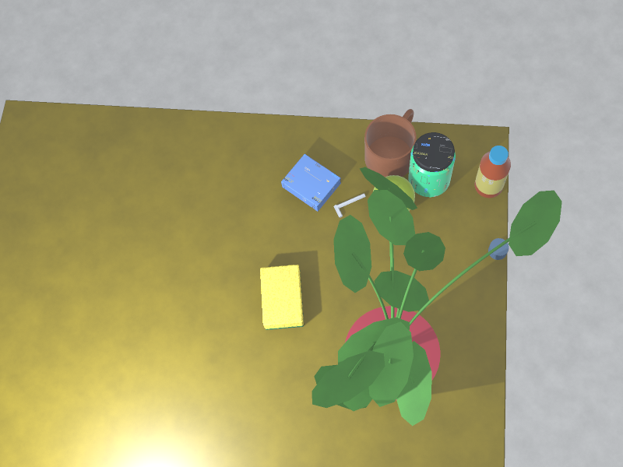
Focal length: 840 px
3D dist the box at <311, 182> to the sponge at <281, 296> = 0.22 metres
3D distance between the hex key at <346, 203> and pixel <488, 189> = 0.25 metres
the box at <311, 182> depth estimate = 1.52 metres
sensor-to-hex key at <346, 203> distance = 1.52 metres
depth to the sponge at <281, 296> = 1.44 metres
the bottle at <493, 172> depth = 1.43 metres
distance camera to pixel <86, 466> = 1.39 metres
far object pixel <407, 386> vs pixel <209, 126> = pixel <209, 126>
